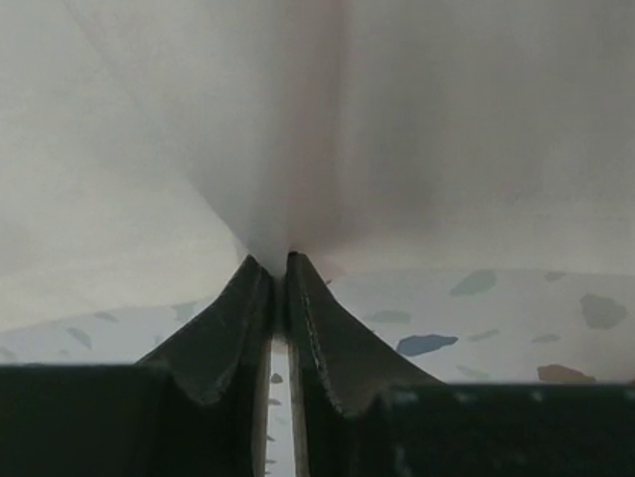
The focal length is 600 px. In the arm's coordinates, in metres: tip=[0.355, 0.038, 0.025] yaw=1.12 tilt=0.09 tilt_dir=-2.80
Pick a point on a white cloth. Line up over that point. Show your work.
White cloth: pixel (404, 40)
Where the gripper would land: (281, 225)
Offset right in the picture ~ 0.024 m
Offset up in the picture ~ 0.057 m
Picture right, in the arm's axes = (cos(yaw), sin(yaw)) = (cos(1.12), sin(1.12)) = (0.436, 0.900)
Picture up, in the arm's axes = (-sin(yaw), cos(yaw)) = (-0.900, 0.436)
Move = offset right * picture right + offset up * picture up = 0.024 * (0.436, 0.900) + 0.057 * (-0.900, 0.436) = (-0.041, 0.046) m
New position = tip + move = (0.355, 0.038) + (-0.041, 0.046) = (0.314, 0.084) m
Distance to move = sqrt((-0.041)**2 + 0.046**2) = 0.062 m
Lined up already (within 0.02 m)? 0.062 >= 0.02, so no
